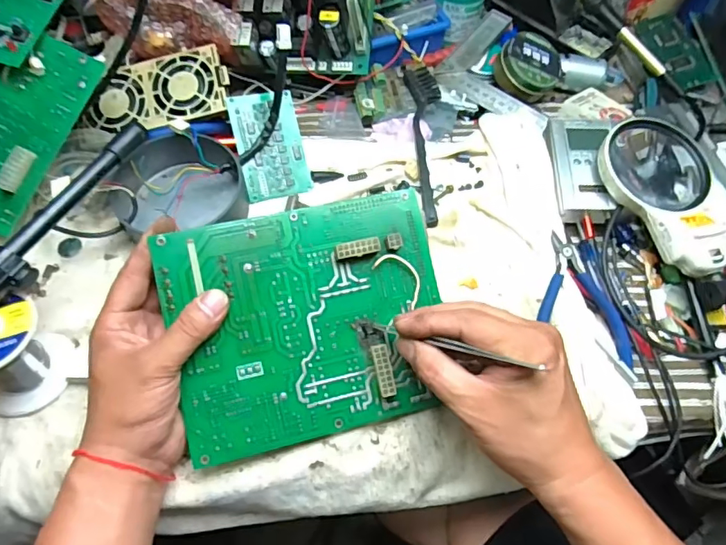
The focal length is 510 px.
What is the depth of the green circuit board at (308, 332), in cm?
35.7
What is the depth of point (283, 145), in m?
0.469
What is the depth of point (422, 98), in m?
0.480
